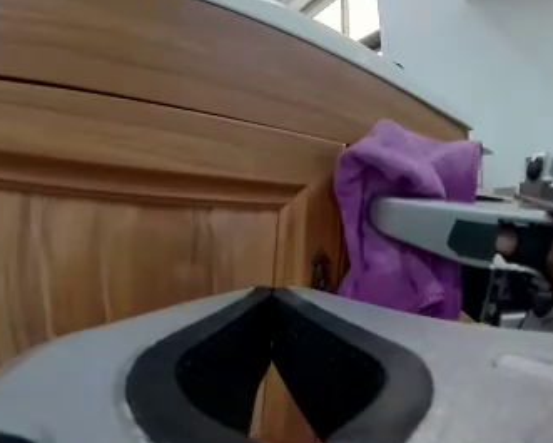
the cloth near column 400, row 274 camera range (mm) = 156
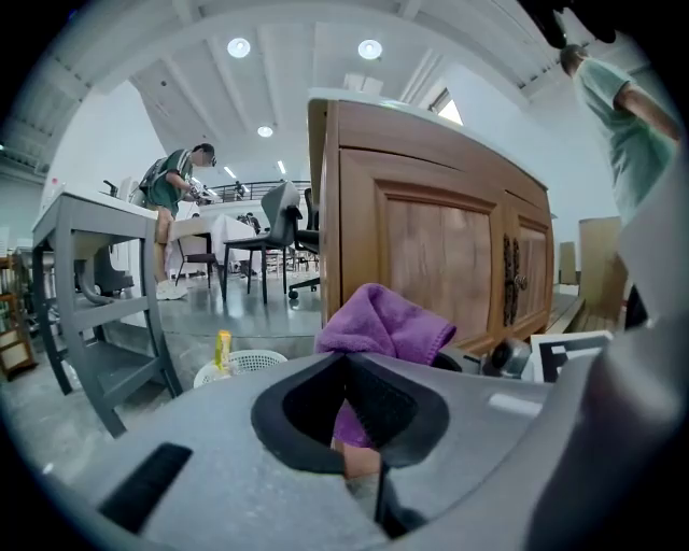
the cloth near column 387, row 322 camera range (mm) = 117
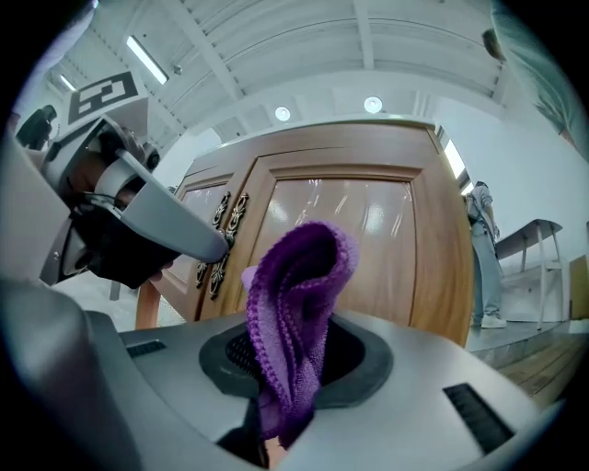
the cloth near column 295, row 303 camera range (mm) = 70
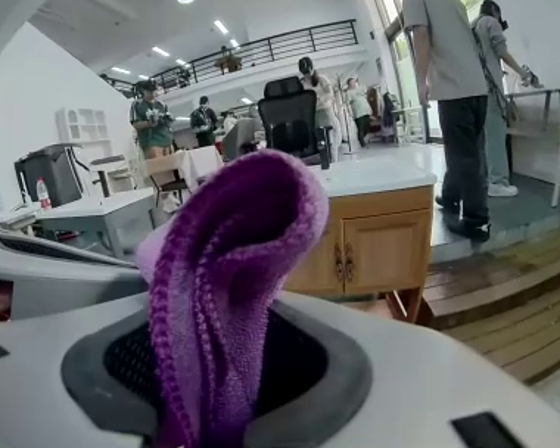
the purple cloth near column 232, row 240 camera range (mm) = 81
